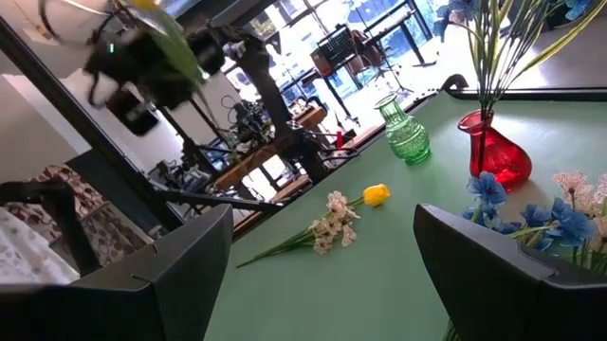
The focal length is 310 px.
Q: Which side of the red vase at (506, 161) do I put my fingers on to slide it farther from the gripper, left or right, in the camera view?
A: left
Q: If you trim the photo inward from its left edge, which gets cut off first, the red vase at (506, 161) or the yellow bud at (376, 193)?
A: the yellow bud
